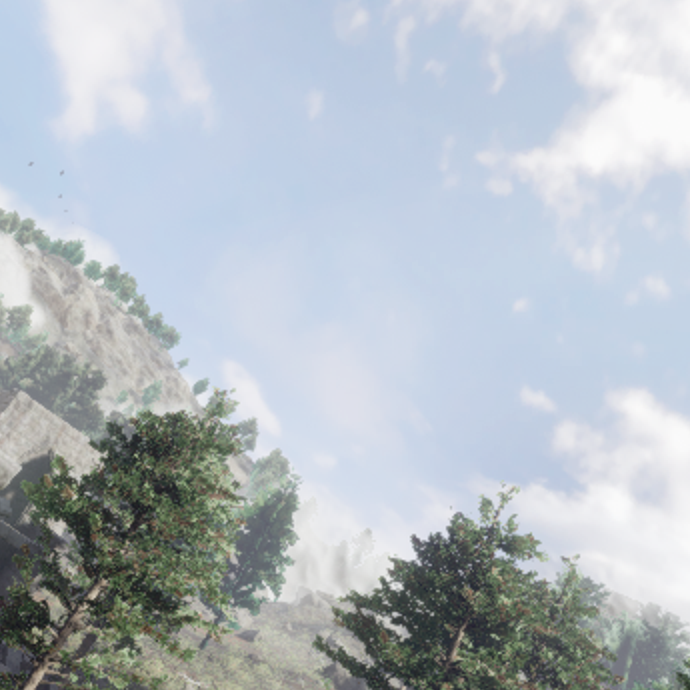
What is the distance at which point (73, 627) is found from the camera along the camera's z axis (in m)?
14.5

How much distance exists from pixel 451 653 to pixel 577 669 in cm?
450

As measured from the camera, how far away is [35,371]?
65937 millimetres

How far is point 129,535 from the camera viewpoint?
1552 cm

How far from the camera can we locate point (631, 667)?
75439 millimetres

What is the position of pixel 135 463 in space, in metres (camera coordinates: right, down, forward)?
(-5.33, 2.90, 15.72)

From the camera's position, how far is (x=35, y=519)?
15.5 meters

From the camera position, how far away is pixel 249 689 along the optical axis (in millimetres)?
35372

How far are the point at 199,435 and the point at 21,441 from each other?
59.0 ft

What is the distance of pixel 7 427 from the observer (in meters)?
29.7

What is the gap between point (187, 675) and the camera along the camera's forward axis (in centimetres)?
3276

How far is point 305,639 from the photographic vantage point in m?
71.7

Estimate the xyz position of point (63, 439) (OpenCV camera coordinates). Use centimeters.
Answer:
(-1441, 469, 3143)

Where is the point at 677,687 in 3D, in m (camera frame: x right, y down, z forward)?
(13.80, 14.39, 29.87)

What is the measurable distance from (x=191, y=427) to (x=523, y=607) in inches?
443
